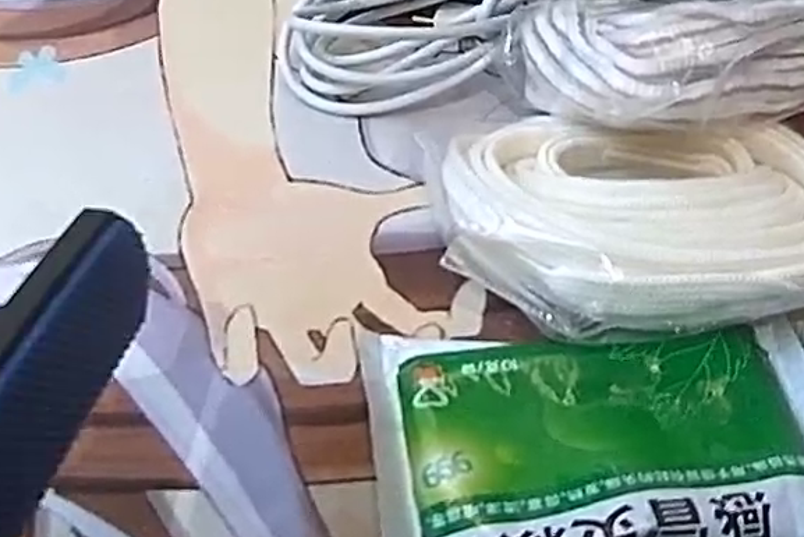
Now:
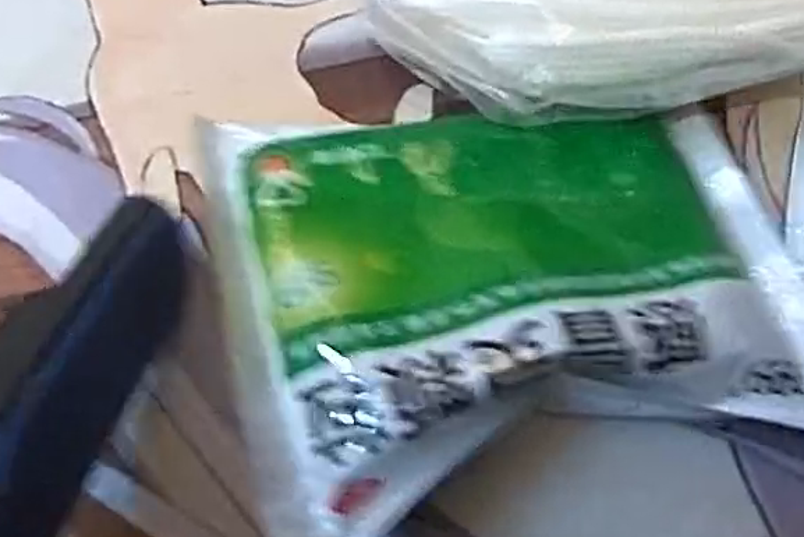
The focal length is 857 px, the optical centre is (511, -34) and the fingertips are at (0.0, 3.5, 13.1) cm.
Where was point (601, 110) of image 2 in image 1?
[646, 333]
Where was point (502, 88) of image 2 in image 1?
[562, 316]
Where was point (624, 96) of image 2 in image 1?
[664, 325]
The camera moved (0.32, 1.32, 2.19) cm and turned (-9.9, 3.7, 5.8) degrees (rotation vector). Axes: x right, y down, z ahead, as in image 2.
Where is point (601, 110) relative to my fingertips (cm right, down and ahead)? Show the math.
In image 1: (646, 333)
Lens distortion: too large to triangulate
Depth ~ 11.9 cm
Right of the camera = (x - centre x) * depth / focal length = (601 - 511) * 11.9 / 857 = 1.2 cm
Down from the camera = (y - centre y) * depth / focal length = (110 - (-34)) * 11.9 / 857 = 2.0 cm
Offset = (right, down, depth) - fingertips = (1.2, 2.0, 11.9) - (0.0, 3.5, 13.1) = (1.2, -1.5, -1.2) cm
If I closed now, would that point be between the fingertips? maybe
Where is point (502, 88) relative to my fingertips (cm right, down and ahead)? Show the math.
In image 1: (562, 316)
Lens distortion: too large to triangulate
Depth ~ 11.5 cm
Right of the camera = (x - centre x) * depth / focal length = (502 - 511) * 11.5 / 857 = -0.1 cm
Down from the camera = (y - centre y) * depth / focal length = (88 - (-34)) * 11.5 / 857 = 1.6 cm
Offset = (right, down, depth) - fingertips = (-0.1, 1.6, 11.5) - (0.0, 3.5, 13.1) = (-0.1, -1.9, -1.6) cm
If I closed now, would that point be between the fingertips? no
